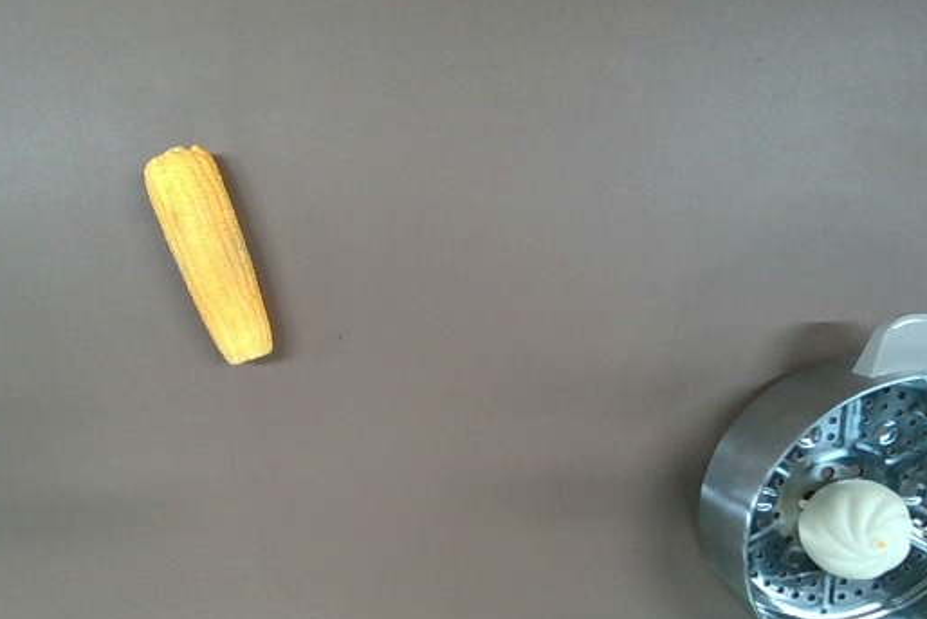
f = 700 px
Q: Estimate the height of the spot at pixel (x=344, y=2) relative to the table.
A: 0.0 centimetres.
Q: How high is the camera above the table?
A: 53.4 centimetres.
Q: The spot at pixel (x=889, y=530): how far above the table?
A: 4.7 centimetres.
